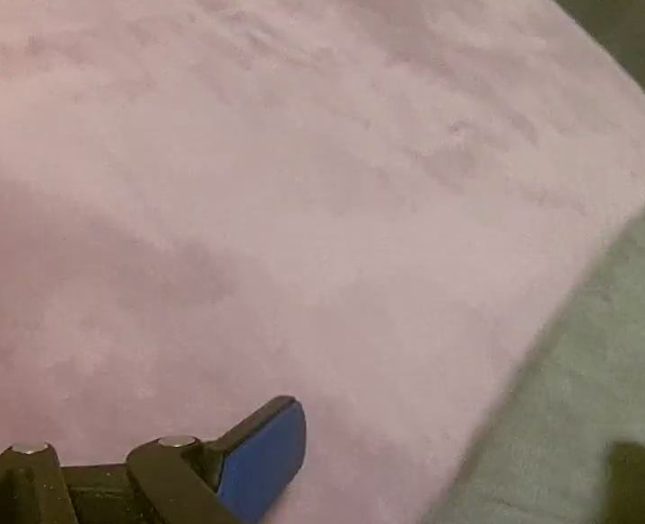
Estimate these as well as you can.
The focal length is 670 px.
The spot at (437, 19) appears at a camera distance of 42 centimeters.
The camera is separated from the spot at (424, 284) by 26 centimeters.
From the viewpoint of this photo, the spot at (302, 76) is 32 centimeters away.
